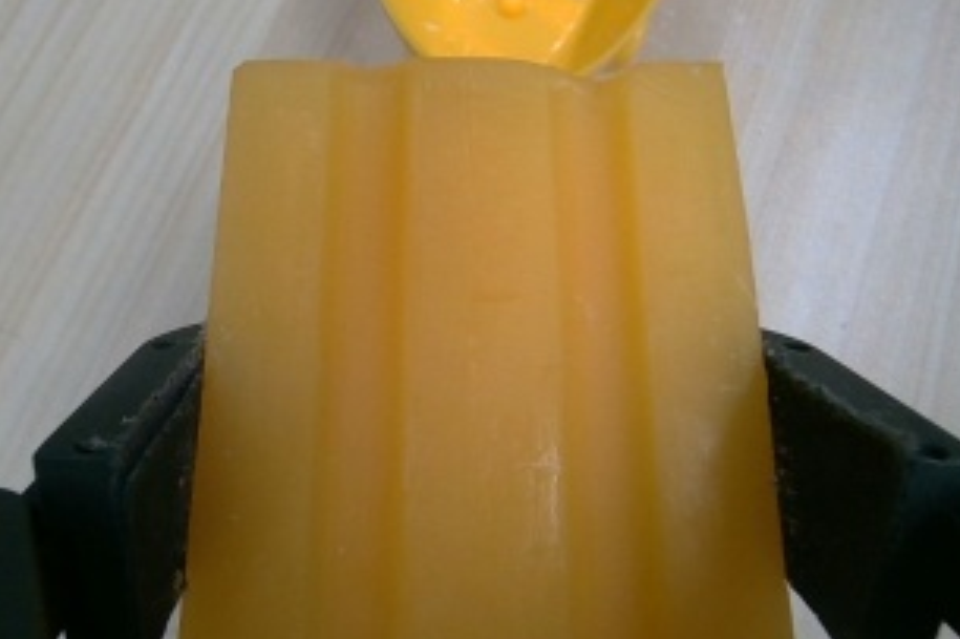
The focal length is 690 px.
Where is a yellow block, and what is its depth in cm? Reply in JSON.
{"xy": [486, 524], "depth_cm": 7.5}
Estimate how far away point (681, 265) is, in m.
0.082
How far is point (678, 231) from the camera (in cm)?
8.3
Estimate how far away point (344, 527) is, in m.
0.076
